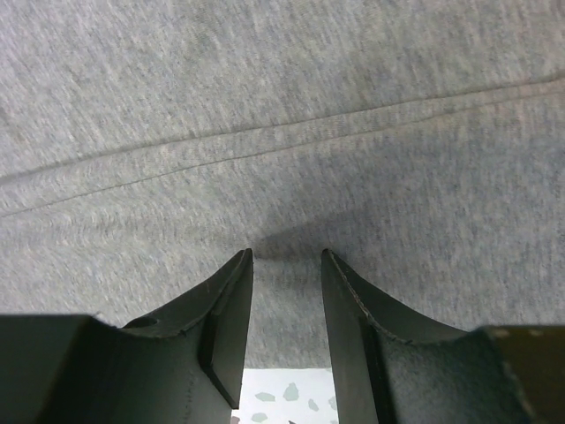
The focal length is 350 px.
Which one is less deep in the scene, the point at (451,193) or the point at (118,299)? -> the point at (451,193)
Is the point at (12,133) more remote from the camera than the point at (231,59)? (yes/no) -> yes
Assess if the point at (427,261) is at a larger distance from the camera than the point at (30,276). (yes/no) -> no
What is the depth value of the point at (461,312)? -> ~14.2 centimetres
